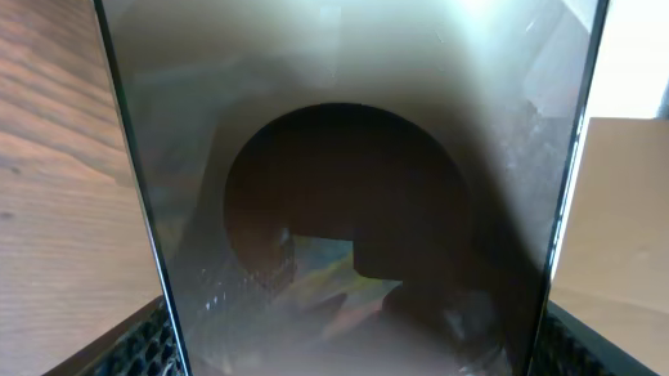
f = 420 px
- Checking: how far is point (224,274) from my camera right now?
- 9 cm
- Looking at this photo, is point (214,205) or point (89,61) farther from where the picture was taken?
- point (89,61)
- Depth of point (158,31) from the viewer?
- 7 cm
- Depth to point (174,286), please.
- 9 cm
